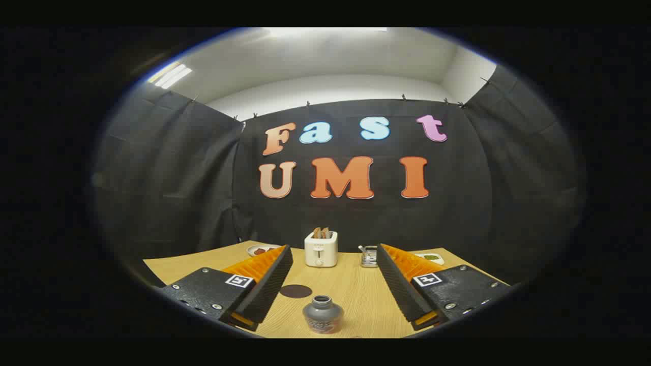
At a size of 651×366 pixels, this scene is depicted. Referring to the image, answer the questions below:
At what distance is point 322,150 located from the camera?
38.64 inches

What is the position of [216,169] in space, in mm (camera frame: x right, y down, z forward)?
(-802, -165, 979)

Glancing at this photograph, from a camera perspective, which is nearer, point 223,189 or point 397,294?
point 397,294

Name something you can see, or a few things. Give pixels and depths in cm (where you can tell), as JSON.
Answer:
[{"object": "small clear container", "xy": [368, 256]}, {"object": "bottle", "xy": [322, 314], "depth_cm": 25.2}, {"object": "white toaster", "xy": [320, 249], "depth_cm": 61.7}, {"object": "dark round coaster", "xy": [296, 291], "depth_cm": 44.3}, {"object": "small plate", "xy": [259, 249]}]

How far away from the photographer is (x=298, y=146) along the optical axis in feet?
3.361

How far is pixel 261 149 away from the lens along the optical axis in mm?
1099

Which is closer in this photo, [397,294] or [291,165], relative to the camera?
[397,294]

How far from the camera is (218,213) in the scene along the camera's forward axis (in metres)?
0.958

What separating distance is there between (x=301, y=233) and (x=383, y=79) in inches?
70.63

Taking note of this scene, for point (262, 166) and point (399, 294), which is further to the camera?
point (262, 166)

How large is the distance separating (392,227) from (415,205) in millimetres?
194

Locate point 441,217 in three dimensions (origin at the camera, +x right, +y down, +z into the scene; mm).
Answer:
(645, 186, 793)

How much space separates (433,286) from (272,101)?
6.134ft

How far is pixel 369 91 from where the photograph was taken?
1.281 m

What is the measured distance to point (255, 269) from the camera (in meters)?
0.097

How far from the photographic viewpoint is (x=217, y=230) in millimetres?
921

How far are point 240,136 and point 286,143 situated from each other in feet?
1.574

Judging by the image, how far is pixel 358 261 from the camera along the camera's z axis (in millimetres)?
710
